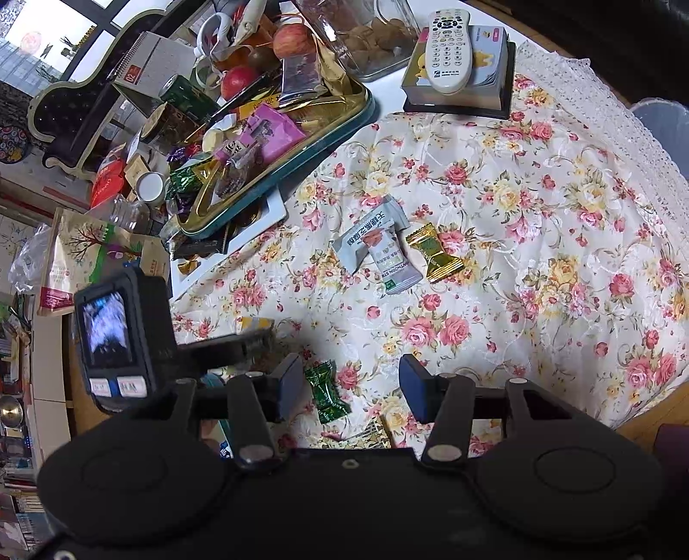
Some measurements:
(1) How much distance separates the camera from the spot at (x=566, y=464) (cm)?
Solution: Approximately 4.5 centimetres.
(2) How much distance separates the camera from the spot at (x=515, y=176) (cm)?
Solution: Approximately 26.6 centimetres.
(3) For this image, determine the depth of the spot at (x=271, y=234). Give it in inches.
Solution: Approximately 15.0 inches.
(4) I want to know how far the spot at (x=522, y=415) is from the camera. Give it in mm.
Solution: Approximately 66 millimetres.
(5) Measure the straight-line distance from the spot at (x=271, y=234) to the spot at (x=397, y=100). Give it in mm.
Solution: Approximately 232 millimetres.
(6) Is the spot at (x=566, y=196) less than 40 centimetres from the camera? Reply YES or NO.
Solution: YES.
